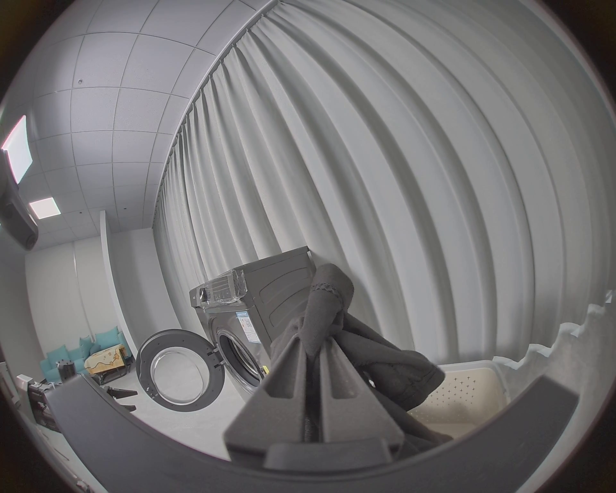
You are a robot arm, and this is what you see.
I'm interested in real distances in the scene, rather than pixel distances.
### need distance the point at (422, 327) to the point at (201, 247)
1798 millimetres

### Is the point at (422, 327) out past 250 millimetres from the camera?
yep

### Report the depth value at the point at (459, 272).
474 millimetres

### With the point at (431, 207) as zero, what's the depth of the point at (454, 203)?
-66 millimetres

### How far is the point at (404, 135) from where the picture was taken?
483 millimetres

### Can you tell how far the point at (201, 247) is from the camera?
1453 millimetres

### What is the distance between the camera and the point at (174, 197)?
1837 millimetres

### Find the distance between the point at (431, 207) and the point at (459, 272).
262 millimetres

